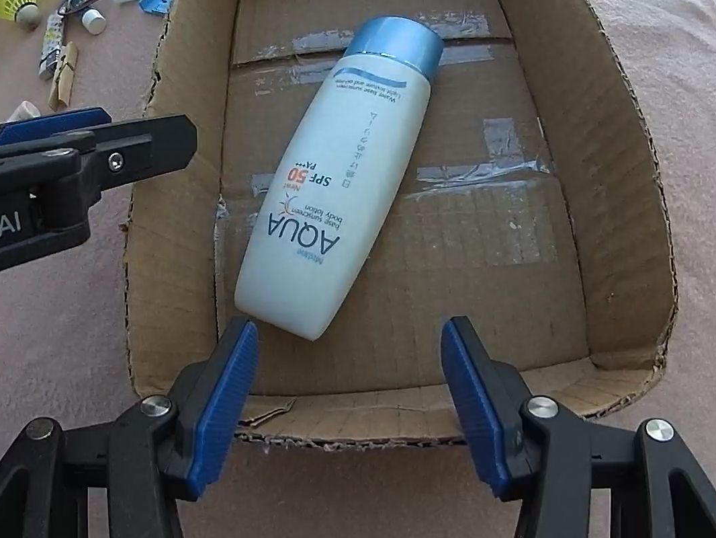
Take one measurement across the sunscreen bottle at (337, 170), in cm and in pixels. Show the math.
True size ≈ 4.7 cm
Opposite edges: (286, 149), (396, 195)
Size in pixels = √((396 - 286)² + (195 - 149)²) = 119 px
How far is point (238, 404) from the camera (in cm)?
9.3
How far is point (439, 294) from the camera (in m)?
0.162
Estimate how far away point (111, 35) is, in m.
0.250
